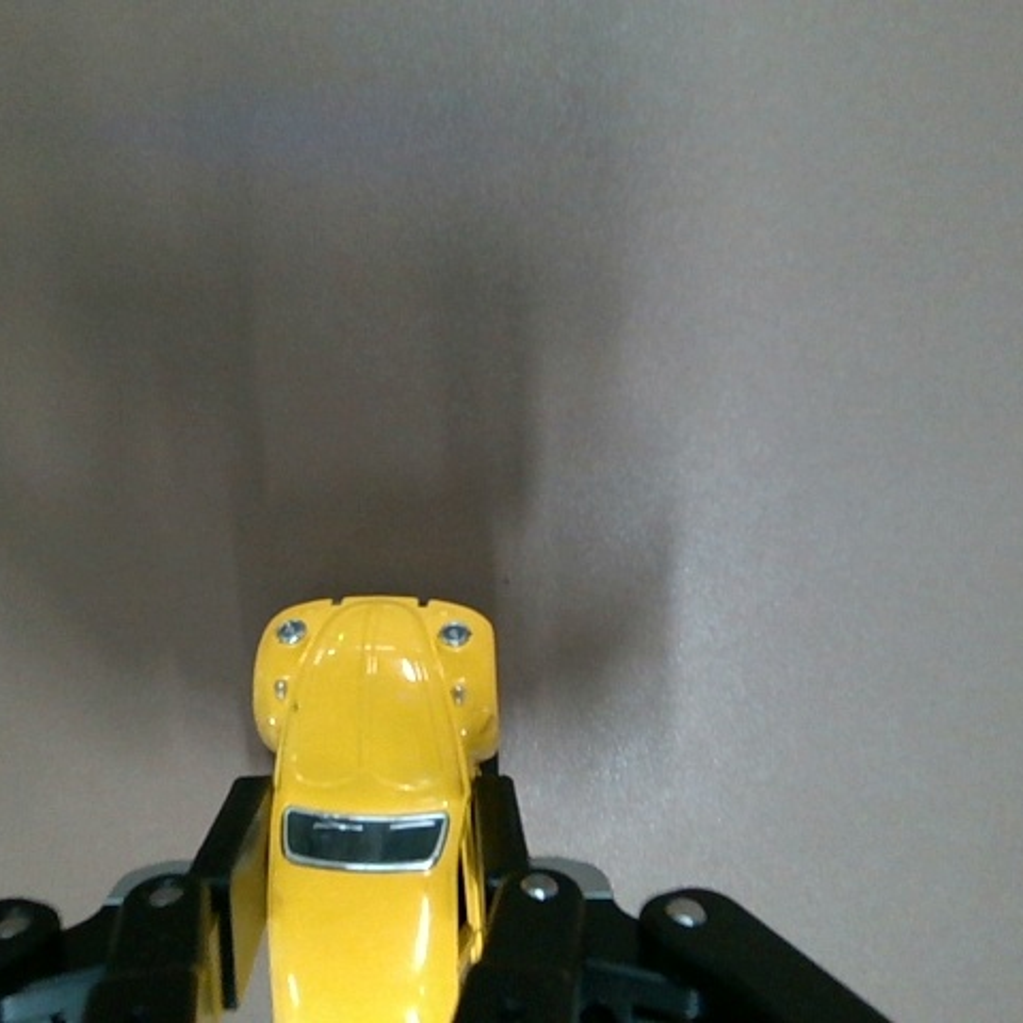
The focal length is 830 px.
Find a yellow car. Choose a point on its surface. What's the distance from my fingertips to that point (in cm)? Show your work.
Where the fingertips would meet: pixel (375, 815), depth ≈ 16.4 cm
Yellow car: pixel (374, 687), depth ≈ 14.2 cm
Ahead = object depth − fingertip depth = 14.2 − 16.4 = -2.2 cm
Right of the fingertips ≈ 0.1 cm
Down from the fingertips ≈ -3.0 cm
Total distance = √(ahead² + right² + down²) = √((-2.2)² + 0.1² + (-3.0)²) = 3.7 cm
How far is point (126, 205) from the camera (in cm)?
16.3
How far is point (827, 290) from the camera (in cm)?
15.5
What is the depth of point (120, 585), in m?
0.175
